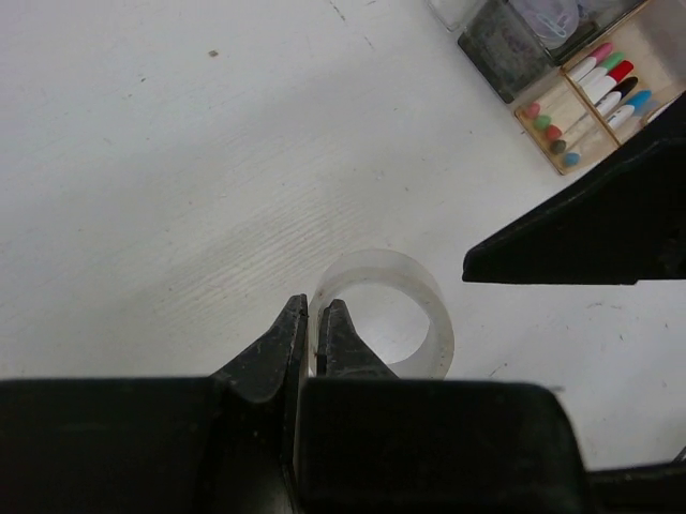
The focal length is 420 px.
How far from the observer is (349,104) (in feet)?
1.104

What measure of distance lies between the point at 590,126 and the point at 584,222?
0.997ft

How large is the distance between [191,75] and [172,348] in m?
0.199

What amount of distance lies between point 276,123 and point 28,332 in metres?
0.218

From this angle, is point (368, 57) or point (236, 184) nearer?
point (236, 184)

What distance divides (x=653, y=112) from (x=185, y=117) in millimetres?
434

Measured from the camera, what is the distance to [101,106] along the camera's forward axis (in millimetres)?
293

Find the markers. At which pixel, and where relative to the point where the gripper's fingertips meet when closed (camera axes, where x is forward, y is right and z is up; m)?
(600, 91), offset (0.236, 0.251, 0.174)

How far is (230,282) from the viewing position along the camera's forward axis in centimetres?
29.3

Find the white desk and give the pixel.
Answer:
(161, 193)

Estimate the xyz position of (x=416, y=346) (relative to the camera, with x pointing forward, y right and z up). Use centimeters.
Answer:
(31.9, 6.2, -6.5)

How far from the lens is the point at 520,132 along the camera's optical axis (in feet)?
1.212

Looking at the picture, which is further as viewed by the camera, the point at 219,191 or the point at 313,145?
the point at 313,145

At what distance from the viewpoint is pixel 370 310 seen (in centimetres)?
31.7

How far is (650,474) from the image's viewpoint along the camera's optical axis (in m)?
0.077

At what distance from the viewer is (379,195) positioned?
12.96 inches

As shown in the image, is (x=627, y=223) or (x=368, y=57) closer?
(x=627, y=223)

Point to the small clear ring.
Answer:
(386,311)

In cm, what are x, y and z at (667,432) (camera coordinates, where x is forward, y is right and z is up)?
(35.2, 28.1, -14.5)

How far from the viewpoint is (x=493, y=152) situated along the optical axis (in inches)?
14.15
